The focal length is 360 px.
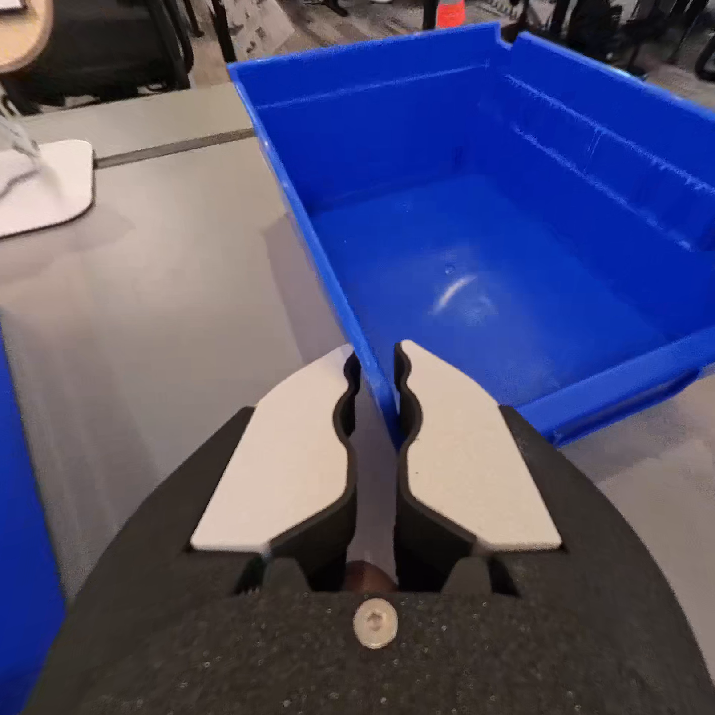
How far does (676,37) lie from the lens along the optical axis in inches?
104.77

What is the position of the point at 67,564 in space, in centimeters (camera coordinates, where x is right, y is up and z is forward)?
(-13.3, -9.6, 17.1)

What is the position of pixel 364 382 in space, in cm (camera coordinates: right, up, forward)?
(0.5, -1.6, 21.3)

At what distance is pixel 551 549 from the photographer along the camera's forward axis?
0.191ft

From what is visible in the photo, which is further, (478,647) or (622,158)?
(622,158)

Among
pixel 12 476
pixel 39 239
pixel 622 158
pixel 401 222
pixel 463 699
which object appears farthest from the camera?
pixel 39 239

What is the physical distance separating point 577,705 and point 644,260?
0.839 feet

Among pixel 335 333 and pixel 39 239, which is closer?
pixel 335 333

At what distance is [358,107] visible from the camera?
286 millimetres

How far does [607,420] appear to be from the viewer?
15.0 cm

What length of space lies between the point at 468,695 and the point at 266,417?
0.07 m

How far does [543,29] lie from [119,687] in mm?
3776

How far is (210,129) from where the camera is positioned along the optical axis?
0.44m

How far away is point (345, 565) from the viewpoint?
0.16 metres

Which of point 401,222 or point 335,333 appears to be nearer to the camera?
point 335,333

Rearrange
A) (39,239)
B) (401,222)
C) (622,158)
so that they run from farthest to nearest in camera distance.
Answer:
(39,239) > (401,222) > (622,158)

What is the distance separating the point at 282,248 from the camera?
301 millimetres

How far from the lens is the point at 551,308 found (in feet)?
0.78

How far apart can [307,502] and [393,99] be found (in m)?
0.32

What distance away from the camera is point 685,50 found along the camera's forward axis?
2510 mm

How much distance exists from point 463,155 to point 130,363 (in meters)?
0.33

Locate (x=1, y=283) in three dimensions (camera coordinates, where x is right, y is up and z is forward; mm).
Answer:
(-270, 55, 297)
